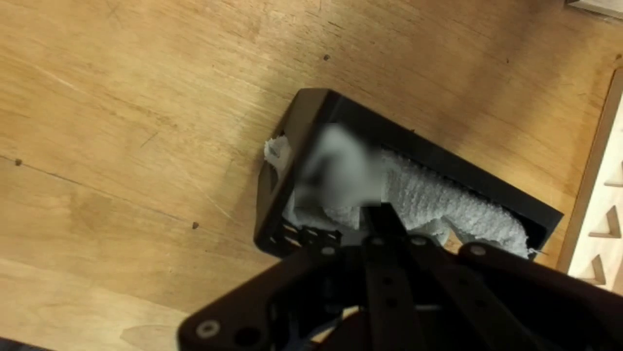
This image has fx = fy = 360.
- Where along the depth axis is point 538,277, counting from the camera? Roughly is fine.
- Around 10 cm.
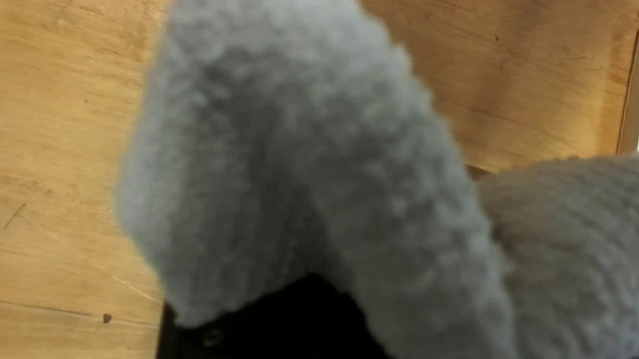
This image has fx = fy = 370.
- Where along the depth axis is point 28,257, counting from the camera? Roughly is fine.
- Around 20 cm.
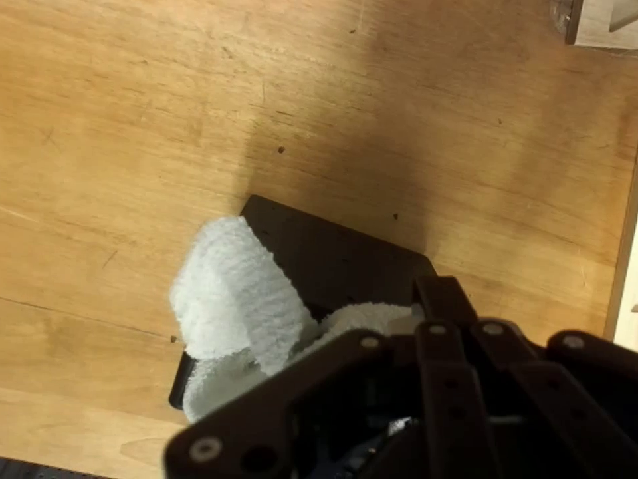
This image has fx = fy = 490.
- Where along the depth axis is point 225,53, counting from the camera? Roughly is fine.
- Around 31 cm.
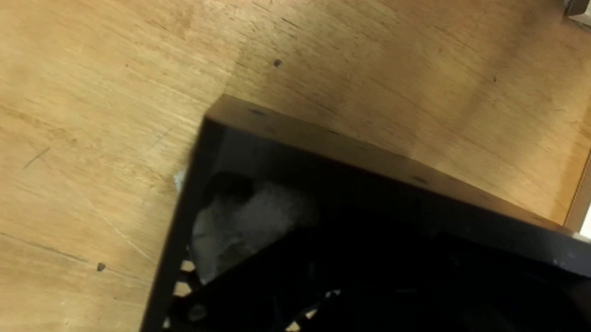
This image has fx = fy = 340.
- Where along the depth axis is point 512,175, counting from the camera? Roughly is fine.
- Around 25 cm.
